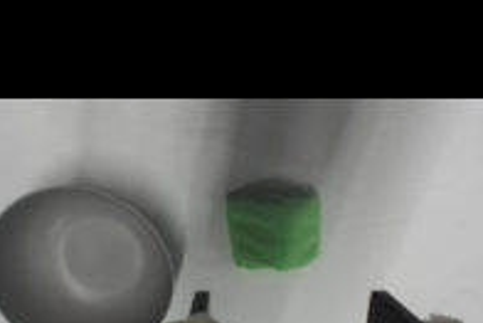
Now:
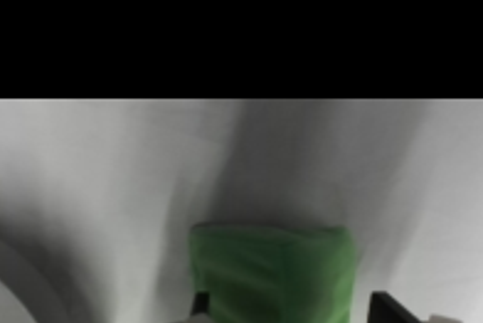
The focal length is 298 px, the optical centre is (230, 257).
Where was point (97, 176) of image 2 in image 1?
[173, 169]
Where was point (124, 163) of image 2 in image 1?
[187, 161]
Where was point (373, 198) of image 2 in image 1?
[329, 168]
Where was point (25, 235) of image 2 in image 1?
[137, 204]
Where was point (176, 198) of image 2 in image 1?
[215, 177]
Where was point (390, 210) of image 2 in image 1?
[340, 174]
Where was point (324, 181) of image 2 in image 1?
[298, 160]
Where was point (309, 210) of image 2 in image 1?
[291, 178]
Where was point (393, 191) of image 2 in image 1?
[340, 162]
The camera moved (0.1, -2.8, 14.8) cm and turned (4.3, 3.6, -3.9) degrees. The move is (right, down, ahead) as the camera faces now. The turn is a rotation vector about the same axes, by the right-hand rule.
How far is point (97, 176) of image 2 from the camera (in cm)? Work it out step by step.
In image 1: (173, 169)
Lens distortion: small
With the camera's turn undone = (173, 169) rotated by (-4.3, -3.6, 3.9) degrees = (160, 188)
Parallax in x = 160 − 97 = 63 px
Pixels from centre = 160 − 230 = -70 px
Depth = (focal length × move right − pixels from centre × move ahead) ÷ parallax = (298 × 0.1 − (-70) × 14.8) ÷ 63 = (29.8 − (-1036)) ÷ 63 = 1065.8 ÷ 63 = 16.9 cm
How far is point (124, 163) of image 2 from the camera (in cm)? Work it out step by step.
In image 1: (187, 161)
Lens distortion: small
With the camera's turn undone = (187, 161) rotated by (-4.3, -3.6, 3.9) degrees = (175, 181)
Parallax in x = 175 − 124 = 51 px
Pixels from centre = 175 − 230 = -55 px
Depth = (focal length × move right − pixels from centre × move ahead) ÷ parallax = (298 × 0.1 − (-55) × 14.8) ÷ 51 = (29.8 − (-814)) ÷ 51 = 843.8 ÷ 51 = 16.5 cm
